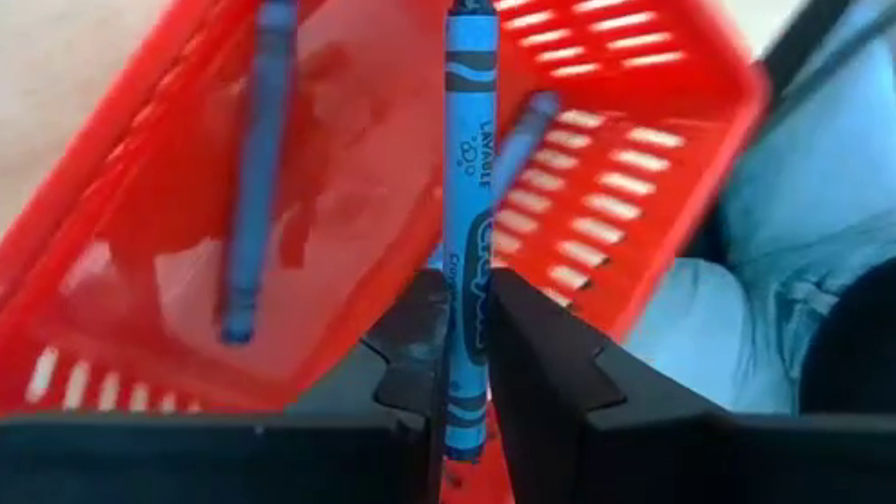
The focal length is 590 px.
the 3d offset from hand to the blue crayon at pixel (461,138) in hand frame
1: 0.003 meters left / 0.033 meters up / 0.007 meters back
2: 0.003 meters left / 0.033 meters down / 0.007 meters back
1: 0.003 meters left / 0.033 meters up / 0.007 meters back
